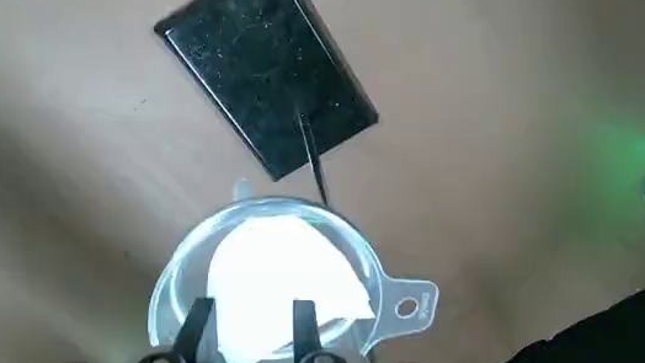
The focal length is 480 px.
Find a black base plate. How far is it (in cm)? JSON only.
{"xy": [250, 38], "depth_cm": 44.8}
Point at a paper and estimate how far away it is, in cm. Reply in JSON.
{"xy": [275, 260], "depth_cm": 16.6}
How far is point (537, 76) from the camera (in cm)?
50.8
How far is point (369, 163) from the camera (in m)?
0.541
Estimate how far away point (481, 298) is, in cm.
66.5
